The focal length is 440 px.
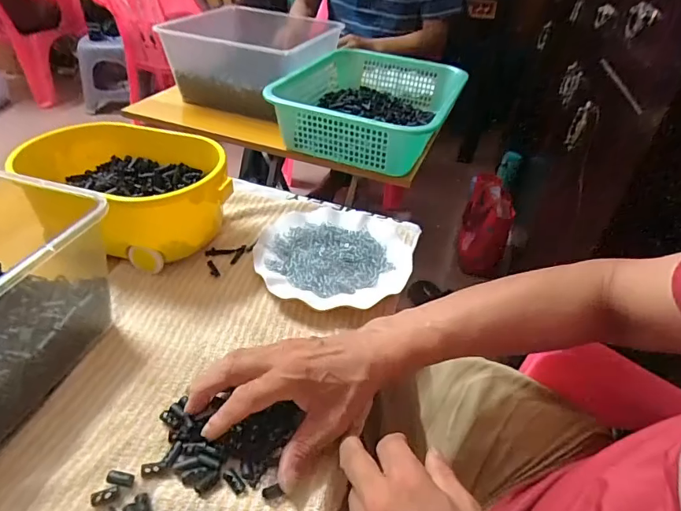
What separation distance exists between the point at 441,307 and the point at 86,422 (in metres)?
0.321

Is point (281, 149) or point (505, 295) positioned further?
point (281, 149)

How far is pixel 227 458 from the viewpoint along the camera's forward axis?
1.124 ft

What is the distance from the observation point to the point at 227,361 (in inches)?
14.03

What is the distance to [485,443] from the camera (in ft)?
1.399

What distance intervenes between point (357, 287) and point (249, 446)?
0.691 ft

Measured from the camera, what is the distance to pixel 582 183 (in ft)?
4.016

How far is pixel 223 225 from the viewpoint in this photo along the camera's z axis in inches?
23.13

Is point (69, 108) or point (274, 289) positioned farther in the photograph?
point (69, 108)

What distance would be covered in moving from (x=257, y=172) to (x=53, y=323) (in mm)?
904

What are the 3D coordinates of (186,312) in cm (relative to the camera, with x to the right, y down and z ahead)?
(-16.1, 6.0, 46.3)

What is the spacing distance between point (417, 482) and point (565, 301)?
0.689ft

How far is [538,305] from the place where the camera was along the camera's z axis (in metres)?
0.392

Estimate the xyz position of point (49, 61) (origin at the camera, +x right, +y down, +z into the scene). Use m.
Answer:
(-1.311, -0.877, 1.982)

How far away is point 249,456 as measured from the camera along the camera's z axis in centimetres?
34.7

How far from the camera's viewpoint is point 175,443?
35.1 centimetres

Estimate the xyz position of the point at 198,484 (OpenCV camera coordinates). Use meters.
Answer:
(-0.105, 0.170, 0.327)

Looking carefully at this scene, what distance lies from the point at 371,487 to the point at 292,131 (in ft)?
1.940

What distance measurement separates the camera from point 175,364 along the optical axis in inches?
16.33

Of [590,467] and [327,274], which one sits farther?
[327,274]

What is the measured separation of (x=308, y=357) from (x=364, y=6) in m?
1.333

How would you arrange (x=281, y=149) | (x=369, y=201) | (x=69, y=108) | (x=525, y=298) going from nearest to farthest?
(x=525, y=298) < (x=281, y=149) < (x=369, y=201) < (x=69, y=108)

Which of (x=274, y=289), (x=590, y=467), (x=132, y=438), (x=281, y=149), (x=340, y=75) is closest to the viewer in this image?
(x=590, y=467)
